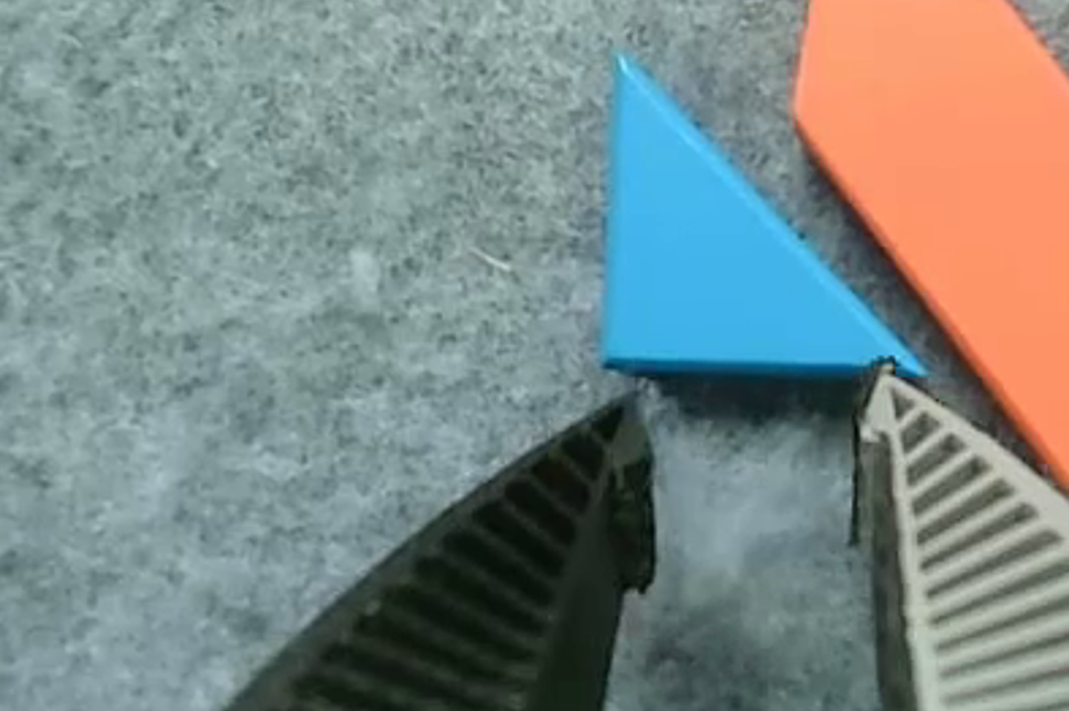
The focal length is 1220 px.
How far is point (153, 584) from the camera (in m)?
0.143
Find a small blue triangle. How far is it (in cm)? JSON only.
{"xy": [709, 259], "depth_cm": 12.7}
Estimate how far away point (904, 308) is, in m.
0.133
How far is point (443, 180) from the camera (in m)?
0.142
